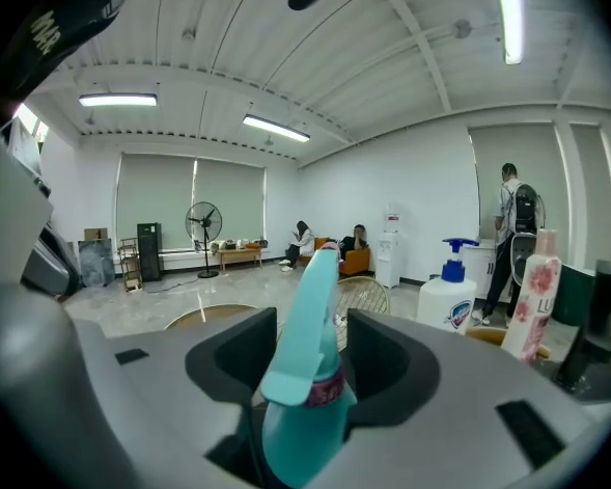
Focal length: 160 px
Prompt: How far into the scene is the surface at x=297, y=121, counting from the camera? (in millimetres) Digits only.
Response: 2226

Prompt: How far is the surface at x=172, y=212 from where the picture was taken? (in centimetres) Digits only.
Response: 268.9

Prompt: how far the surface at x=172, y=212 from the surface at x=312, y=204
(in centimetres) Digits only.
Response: 317.8

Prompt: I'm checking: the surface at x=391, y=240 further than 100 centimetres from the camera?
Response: Yep

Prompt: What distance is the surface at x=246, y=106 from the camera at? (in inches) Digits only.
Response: 69.5

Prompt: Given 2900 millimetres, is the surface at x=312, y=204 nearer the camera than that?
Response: Nope

